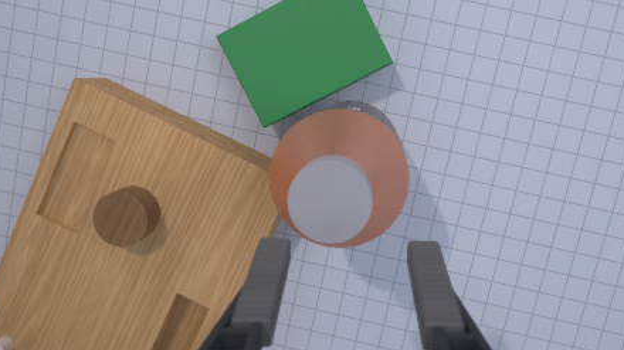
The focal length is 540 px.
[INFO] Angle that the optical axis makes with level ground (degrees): 78 deg
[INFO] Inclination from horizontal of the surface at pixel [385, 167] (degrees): 58 deg
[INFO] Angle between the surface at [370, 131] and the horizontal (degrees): 58 deg
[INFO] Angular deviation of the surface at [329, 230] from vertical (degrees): 90 deg
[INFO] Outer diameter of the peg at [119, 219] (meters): 0.03 m
